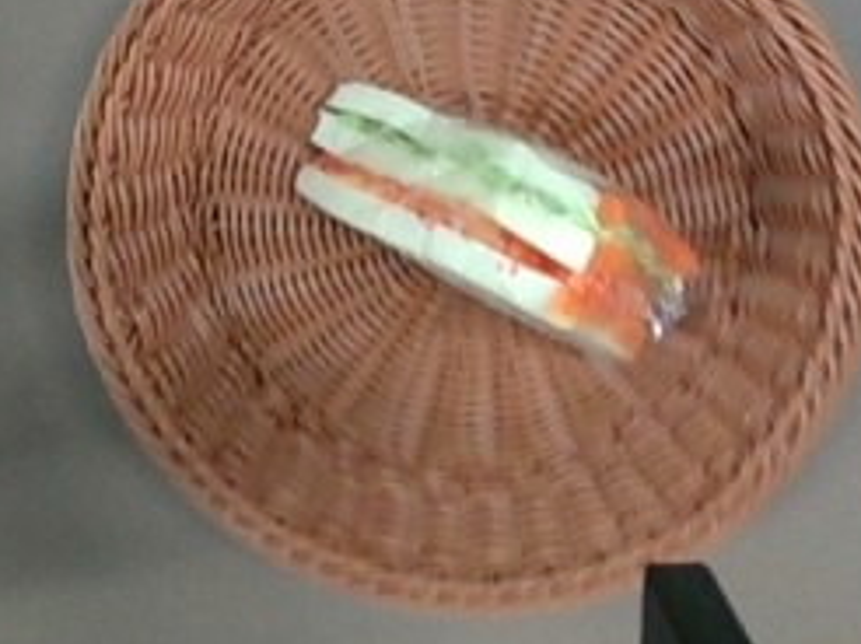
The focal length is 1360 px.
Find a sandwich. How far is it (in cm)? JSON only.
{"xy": [498, 215], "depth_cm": 43.7}
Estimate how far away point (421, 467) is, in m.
0.554
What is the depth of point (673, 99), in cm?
51.5
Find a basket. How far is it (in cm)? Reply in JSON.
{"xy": [201, 330], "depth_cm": 54.1}
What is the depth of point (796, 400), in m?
0.496
